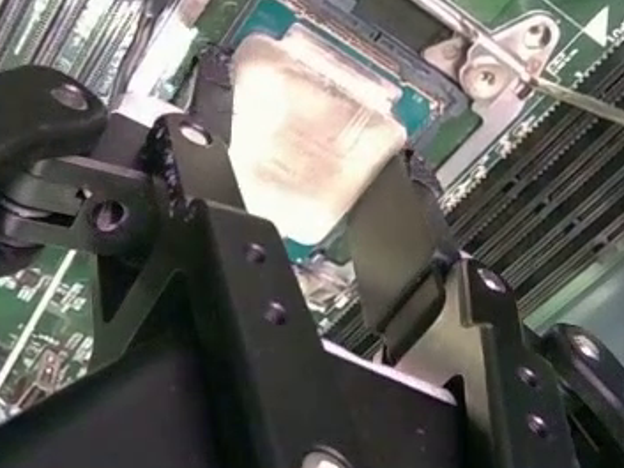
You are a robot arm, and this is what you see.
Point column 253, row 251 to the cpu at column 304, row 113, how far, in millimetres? roughly 65 millimetres
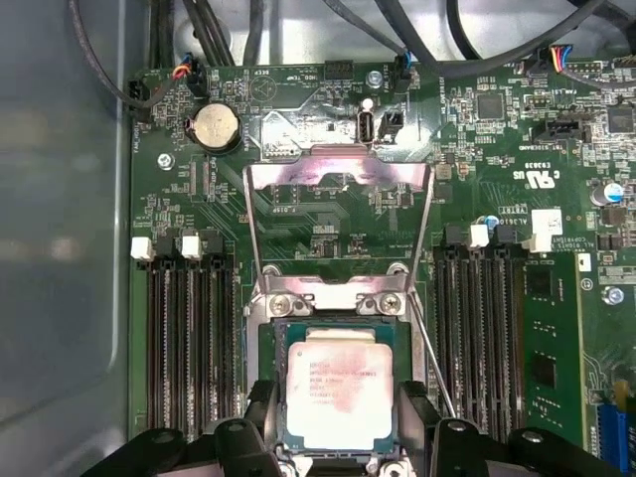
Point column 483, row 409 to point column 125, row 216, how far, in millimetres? roughly 175 millimetres
